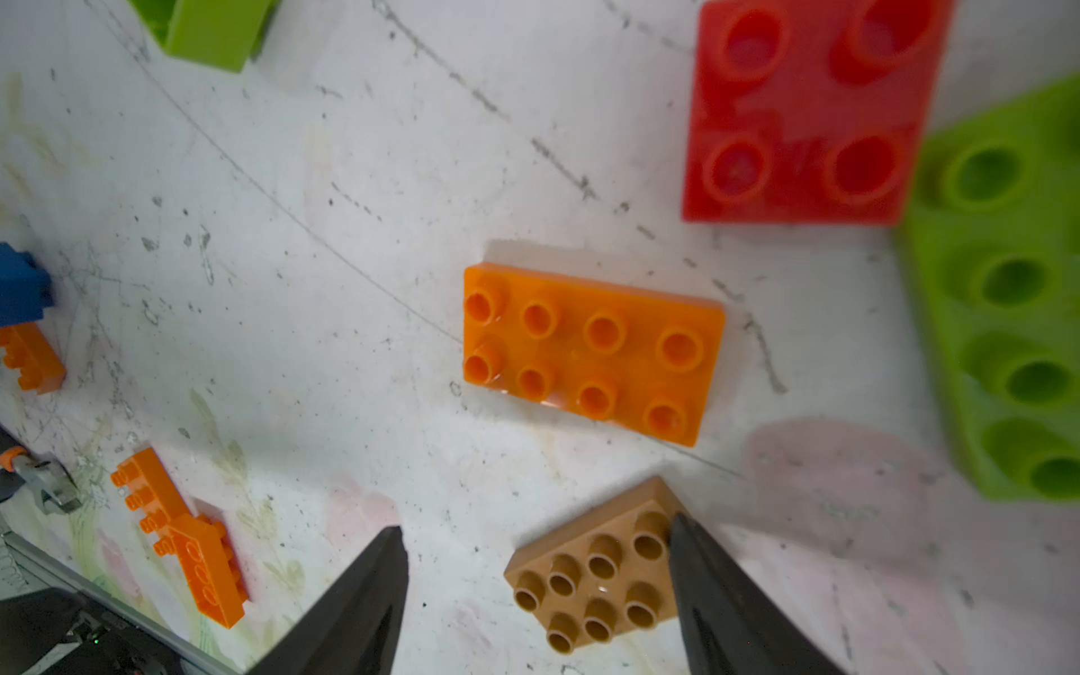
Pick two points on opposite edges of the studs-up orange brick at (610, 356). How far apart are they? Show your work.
Actual size ~ 6.3 cm
Edge pixels: (464, 328), (712, 376)
Apparent size = sqrt((712 - 464)**2 + (376 - 328)**2) = 253 px
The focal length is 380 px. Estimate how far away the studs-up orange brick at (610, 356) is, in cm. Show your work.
Distance from the camera = focal length * actual size / apparent size = 380 * 6.3 / 253 = 9.5 cm
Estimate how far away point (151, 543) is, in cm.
28.3
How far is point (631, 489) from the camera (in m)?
0.110
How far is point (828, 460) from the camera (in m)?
0.088
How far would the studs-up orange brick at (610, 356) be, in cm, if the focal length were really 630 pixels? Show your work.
Distance from the camera = focal length * actual size / apparent size = 630 * 6.3 / 253 = 15.7 cm
